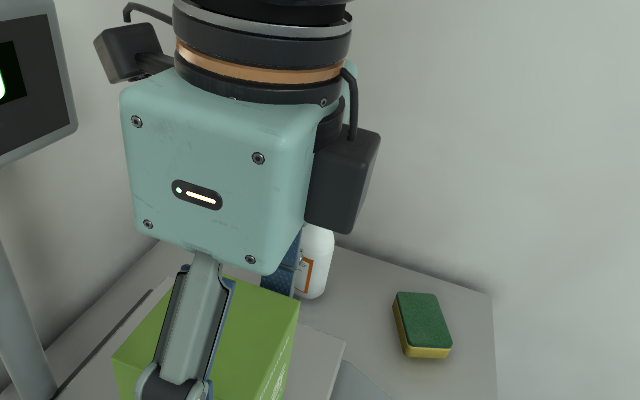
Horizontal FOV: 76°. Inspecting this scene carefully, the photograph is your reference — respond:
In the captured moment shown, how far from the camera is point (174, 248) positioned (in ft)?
2.22

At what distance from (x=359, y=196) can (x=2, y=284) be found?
28.1cm

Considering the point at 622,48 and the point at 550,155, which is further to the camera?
the point at 550,155

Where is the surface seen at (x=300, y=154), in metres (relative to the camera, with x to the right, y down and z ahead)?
(-0.006, -0.015, 0.134)

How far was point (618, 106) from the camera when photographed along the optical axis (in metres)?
0.52

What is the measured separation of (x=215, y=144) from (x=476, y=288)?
2.295 ft

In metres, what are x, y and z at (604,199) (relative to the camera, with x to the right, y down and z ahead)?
(0.405, -0.001, 0.581)

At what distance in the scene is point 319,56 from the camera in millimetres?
132

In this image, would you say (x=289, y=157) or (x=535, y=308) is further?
(x=535, y=308)

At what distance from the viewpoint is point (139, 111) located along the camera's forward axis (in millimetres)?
127

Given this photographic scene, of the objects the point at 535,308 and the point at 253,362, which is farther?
the point at 535,308

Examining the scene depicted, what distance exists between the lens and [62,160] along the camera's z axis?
0.45 m

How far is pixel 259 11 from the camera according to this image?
12.1cm

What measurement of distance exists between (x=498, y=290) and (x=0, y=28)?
737mm

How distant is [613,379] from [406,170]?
551 mm

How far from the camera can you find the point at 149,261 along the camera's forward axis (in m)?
0.64

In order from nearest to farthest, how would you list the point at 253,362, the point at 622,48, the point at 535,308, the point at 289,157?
the point at 289,157 → the point at 253,362 → the point at 622,48 → the point at 535,308

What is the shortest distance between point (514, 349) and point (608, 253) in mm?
263

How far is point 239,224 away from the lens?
139mm

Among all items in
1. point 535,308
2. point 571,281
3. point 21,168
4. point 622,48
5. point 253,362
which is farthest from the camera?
point 535,308

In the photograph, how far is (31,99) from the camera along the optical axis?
26.4cm

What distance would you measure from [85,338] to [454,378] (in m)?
0.49

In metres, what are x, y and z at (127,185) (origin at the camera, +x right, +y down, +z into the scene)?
(-0.267, -0.020, 0.566)
